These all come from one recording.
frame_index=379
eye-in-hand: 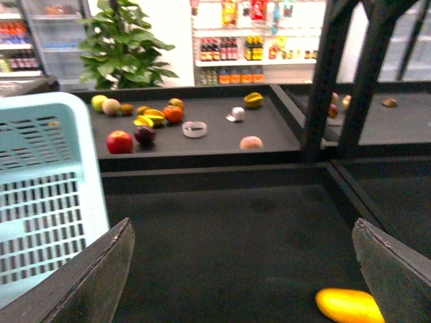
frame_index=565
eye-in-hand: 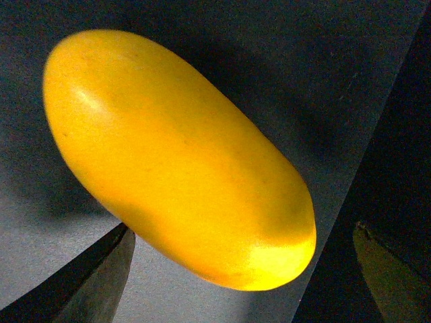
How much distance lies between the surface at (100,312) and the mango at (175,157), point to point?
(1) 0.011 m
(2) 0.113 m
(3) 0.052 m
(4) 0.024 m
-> 3
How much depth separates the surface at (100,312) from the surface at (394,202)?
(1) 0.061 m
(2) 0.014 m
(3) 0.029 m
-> 1
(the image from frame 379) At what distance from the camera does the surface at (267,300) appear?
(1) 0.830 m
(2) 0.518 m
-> 2
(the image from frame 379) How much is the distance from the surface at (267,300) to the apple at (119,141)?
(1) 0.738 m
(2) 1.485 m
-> 1
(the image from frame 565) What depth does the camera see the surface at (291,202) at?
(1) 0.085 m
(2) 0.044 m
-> 1
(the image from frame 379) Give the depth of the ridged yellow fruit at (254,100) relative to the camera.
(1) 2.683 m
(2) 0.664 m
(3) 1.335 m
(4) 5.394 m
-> 3
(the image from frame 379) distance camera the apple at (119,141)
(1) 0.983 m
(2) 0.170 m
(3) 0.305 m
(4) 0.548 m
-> 1
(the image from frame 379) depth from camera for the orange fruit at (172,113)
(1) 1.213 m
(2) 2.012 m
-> 1
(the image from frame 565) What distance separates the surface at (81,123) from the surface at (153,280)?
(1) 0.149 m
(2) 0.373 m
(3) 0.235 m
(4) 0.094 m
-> 4
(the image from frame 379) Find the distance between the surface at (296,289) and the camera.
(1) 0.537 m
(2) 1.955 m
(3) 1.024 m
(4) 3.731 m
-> 1
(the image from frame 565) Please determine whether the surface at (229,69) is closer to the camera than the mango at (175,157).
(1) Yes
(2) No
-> 2
